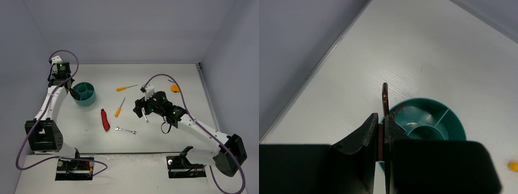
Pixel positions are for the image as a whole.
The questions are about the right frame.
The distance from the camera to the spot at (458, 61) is 37 cm.
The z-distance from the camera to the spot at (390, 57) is 36 cm.
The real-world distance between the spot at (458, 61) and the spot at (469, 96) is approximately 8 cm.
